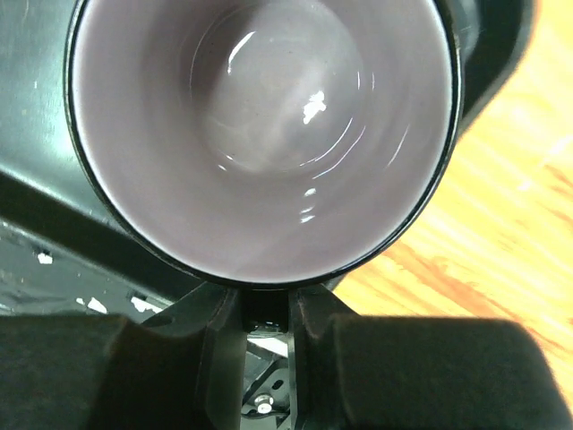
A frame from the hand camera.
estimated depth of the spot at pixel (x=236, y=42): 5.4 inches
the spot at pixel (x=503, y=101) range from camera: 7.8 inches
camera-to-spot at pixel (x=397, y=296) distance: 9.7 inches
direct distance the spot at pixel (x=540, y=219)–the spot at pixel (x=186, y=47): 9.6 inches
the spot at pixel (x=20, y=22) depth (from camera): 6.3 inches
distance between the spot at pixel (x=272, y=304) and the spot at pixel (x=236, y=42): 4.0 inches
